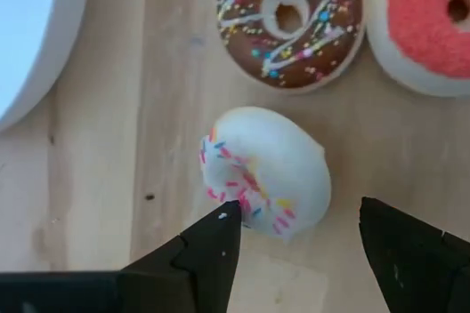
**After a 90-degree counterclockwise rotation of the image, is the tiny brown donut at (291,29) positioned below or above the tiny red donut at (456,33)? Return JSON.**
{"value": "below"}

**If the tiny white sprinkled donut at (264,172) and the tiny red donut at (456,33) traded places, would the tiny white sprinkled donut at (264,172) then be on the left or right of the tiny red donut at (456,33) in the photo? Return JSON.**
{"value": "right"}

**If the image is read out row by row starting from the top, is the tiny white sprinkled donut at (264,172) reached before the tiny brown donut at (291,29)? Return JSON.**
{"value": "no"}

